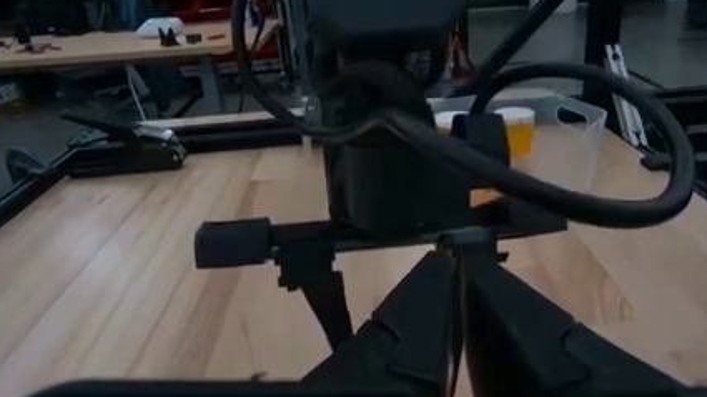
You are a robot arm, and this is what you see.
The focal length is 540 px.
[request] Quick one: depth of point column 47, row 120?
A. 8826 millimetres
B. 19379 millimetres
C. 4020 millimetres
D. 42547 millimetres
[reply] C.
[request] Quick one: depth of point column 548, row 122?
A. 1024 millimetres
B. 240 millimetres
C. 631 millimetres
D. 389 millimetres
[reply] C.
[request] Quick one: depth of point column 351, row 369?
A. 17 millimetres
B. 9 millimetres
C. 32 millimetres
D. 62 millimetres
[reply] D.
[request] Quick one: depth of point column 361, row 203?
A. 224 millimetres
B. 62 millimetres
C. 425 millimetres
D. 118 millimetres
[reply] A.
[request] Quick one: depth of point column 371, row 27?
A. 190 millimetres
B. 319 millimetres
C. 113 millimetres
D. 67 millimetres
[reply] A.
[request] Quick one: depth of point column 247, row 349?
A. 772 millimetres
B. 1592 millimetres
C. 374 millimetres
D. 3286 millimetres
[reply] C.
